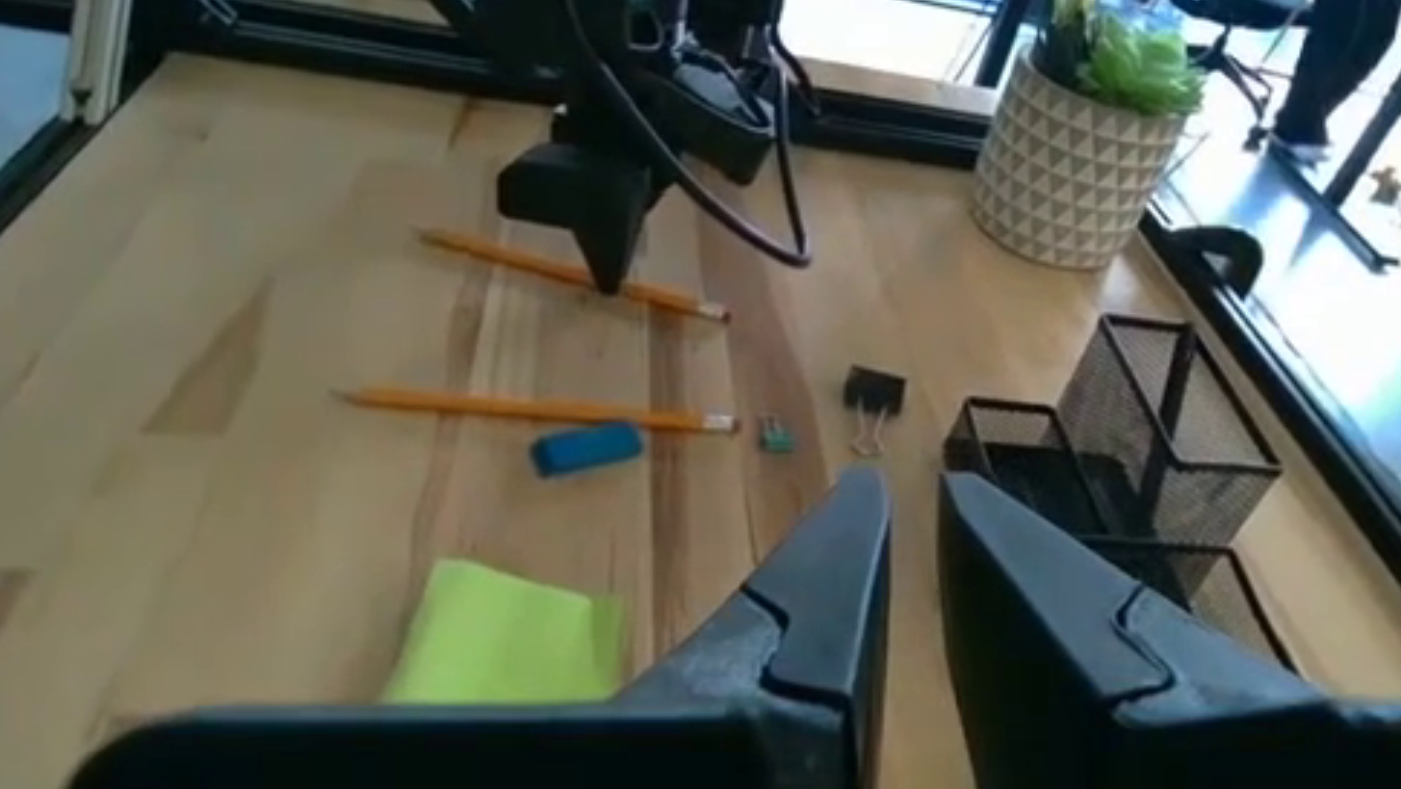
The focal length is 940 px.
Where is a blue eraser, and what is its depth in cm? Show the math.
Location: (596, 446)
Edges: (532, 459), (640, 438)
Apparent span = sqrt((640 - 532)^2 + (459 - 438)^2) = 110 px
Physical span ≈ 5.0 cm
Distance from the camera = focal length * physical span / apparent span = 940 * 5.0 / 110 = 42.7 cm
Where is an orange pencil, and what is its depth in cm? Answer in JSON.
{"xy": [449, 241], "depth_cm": 52.9}
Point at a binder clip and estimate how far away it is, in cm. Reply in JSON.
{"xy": [870, 388], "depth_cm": 51.3}
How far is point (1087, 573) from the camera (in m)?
0.078
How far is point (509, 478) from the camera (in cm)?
41.4
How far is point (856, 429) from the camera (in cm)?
49.8
